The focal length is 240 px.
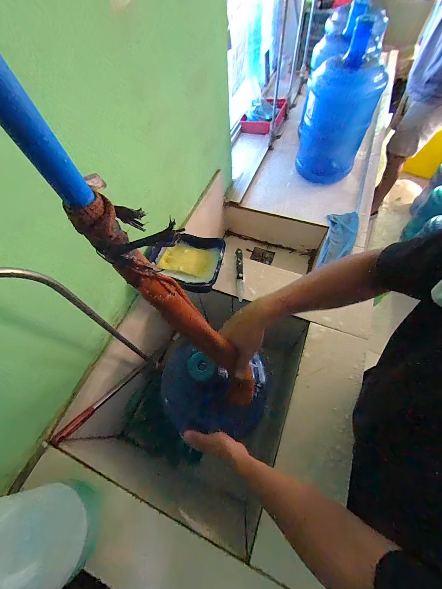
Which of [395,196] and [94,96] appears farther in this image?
[395,196]

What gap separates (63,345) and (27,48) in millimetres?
932

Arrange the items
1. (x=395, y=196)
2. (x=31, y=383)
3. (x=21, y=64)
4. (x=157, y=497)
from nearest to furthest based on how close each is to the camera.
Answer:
1. (x=31, y=383)
2. (x=157, y=497)
3. (x=21, y=64)
4. (x=395, y=196)

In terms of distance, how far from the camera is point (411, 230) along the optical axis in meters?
1.568

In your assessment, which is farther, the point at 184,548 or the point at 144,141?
the point at 144,141

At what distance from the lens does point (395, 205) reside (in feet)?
6.426

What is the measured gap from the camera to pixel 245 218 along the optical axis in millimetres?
1148

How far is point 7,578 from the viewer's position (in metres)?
0.282

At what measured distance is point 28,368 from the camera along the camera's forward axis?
460mm

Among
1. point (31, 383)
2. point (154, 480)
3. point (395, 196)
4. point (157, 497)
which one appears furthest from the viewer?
point (395, 196)

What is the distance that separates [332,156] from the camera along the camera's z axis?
1102 mm

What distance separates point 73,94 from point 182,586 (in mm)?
1387

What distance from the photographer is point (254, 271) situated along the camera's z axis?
0.718 meters

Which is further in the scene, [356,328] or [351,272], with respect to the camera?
[356,328]

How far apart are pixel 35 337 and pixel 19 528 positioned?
281mm

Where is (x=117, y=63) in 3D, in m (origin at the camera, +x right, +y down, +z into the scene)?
(-0.320, -0.714, 0.746)

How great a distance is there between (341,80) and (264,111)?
0.608 meters

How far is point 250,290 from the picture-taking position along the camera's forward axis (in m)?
0.689

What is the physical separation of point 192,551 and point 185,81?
1.301m

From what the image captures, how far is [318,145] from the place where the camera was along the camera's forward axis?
3.491 feet

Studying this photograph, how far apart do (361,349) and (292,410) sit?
0.226 meters

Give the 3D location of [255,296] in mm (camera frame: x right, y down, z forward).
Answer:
(96, 5, 682)

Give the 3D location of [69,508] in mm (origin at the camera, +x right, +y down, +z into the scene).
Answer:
(-252, 357, 401)
